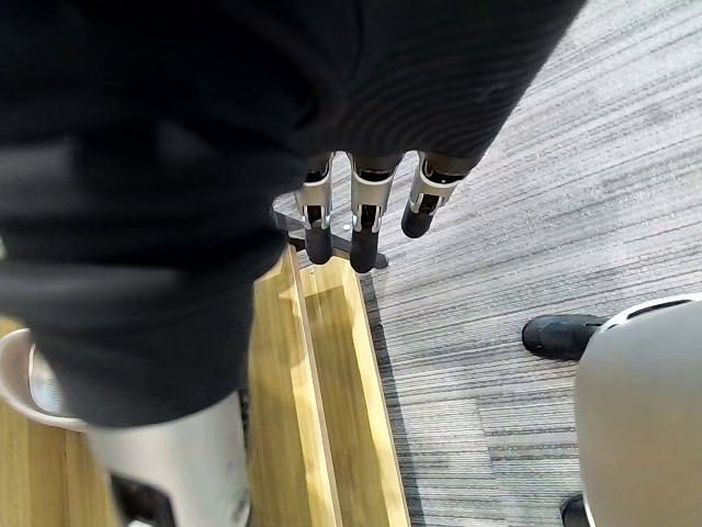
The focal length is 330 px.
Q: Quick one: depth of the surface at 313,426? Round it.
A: Roughly 0.40m from the viewpoint.
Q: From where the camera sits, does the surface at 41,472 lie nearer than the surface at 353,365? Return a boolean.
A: True
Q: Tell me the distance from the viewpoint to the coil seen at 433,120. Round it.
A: I don't see the coil anywhere in the frame.
